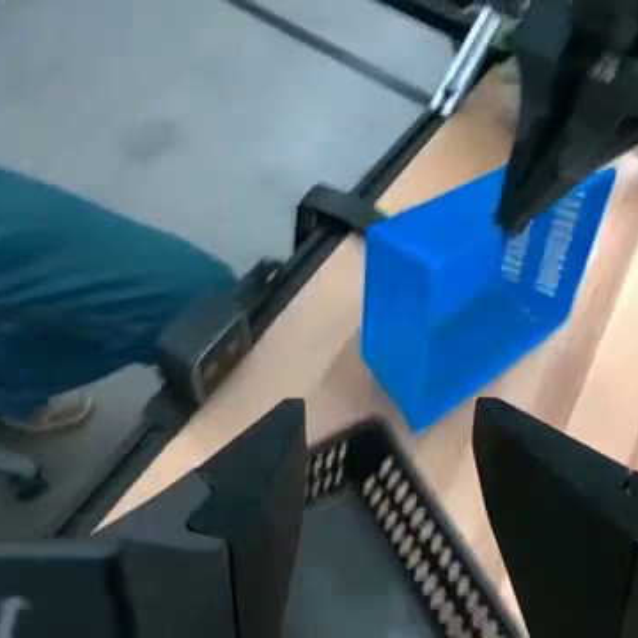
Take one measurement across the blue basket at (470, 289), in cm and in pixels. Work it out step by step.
True size ≈ 16.7 cm
Edge pixels: (362, 353), (614, 175)
Size in pixels = √((614 − 362)² + (353 − 175)²) = 309 px
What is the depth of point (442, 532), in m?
0.25
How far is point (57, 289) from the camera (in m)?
0.66
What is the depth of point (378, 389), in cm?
34.2
